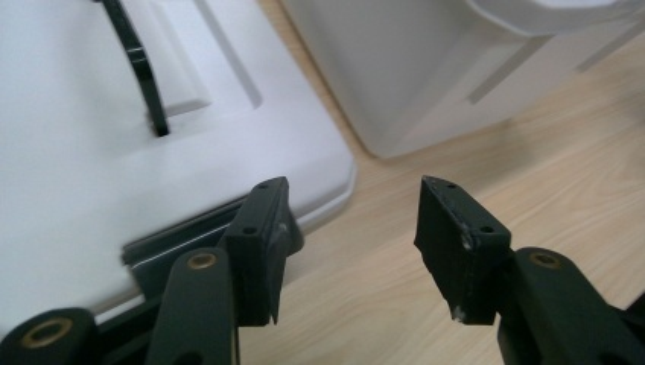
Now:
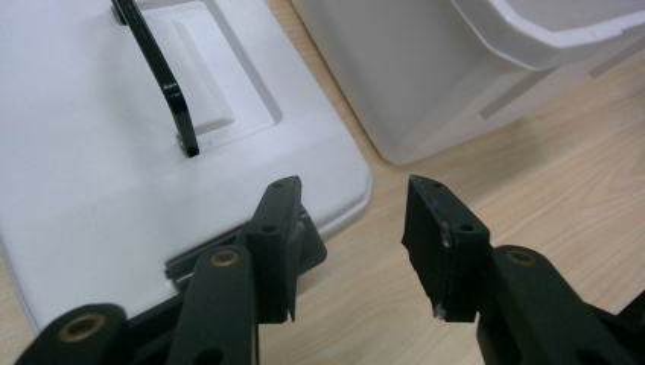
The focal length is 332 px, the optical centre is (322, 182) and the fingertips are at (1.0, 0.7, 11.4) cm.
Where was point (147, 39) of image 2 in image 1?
[116, 7]
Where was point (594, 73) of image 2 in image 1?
[582, 67]
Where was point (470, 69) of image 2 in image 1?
[459, 38]
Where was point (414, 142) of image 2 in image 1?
[398, 132]
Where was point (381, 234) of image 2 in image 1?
[366, 230]
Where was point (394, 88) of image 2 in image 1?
[380, 74]
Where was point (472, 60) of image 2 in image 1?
[461, 28]
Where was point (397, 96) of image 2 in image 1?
[383, 82]
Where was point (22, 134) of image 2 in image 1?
out of view
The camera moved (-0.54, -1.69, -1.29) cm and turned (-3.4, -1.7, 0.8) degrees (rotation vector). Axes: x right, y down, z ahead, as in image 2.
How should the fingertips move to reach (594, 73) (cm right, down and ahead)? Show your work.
Match in image 1: (582, 67)
Lens distortion: small
Corrected for the turn = (582, 67) rotated by (3.4, 1.7, -0.8) degrees = (603, 37)
Parallax in y = 37 − 73 = -36 px
Pixels from centre = 37 − 182 = -145 px
Depth = (focal length × move down − pixels from centre × move ahead) ÷ parallax = (332 × (-1.69) − (-145) × (-1.29)) ÷ (-36) = (-561.08 − 187.05) ÷ (-36) = -748.13 ÷ (-36) = 20.8 cm
Right of the camera ≈ 17.2 cm
Down from the camera ≈ -6.9 cm
Offset = (right, down, depth) − fingertips = (17.2, -6.9, 20.8) − (1.0, 0.7, 11.4) = (16.2, -7.6, 9.4) cm
Between the fingers? no
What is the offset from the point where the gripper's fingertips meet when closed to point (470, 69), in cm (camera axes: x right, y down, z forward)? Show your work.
Match in image 1: (459, 38)
Lens distortion: small
Corrected for the turn = (459, 38) rotated by (3.4, 1.7, -0.8) degrees = (473, 10)
Parallax in y = 10 − 69 = -59 px
Pixels from centre = 10 − 182 = -172 px
Depth = (focal length × move down − pixels from centre × move ahead) ÷ parallax = (332 × (-1.69) − (-172) × (-1.29)) ÷ (-59) = (-561.08 − 221.88) ÷ (-59) = -782.96 ÷ (-59) = 13.3 cm
Right of the camera = (x − centre x) × depth ÷ focal length = (470 − 322) × 13.3 ÷ 332 = 5.9 cm
Down from the camera = (y − centre y) × depth ÷ focal length = (69 − 182) × 13.3 ÷ 332 = -4.5 cm
Offset = (right, down, depth) − fingertips = (5.9, -4.5, 13.3) − (1.0, 0.7, 11.4) = (4.9, -5.2, 1.9) cm
Between the fingers? no
